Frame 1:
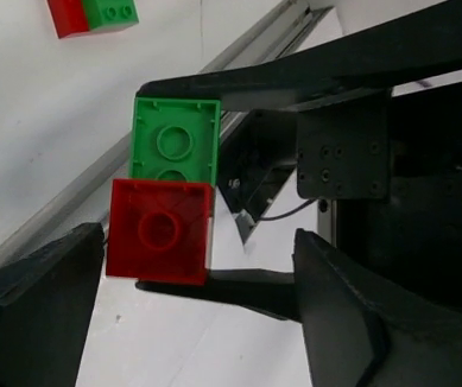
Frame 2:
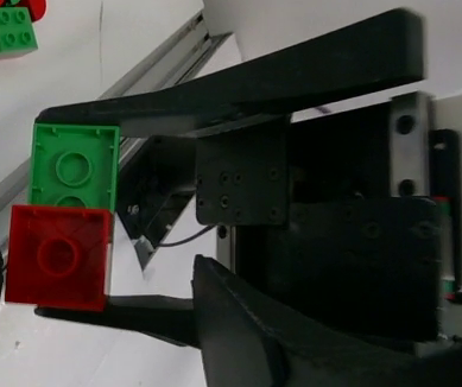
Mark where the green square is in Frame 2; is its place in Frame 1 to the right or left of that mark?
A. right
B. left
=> A. right
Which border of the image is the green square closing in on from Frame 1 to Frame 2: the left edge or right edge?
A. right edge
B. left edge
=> B. left edge
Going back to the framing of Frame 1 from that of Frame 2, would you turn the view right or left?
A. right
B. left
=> B. left
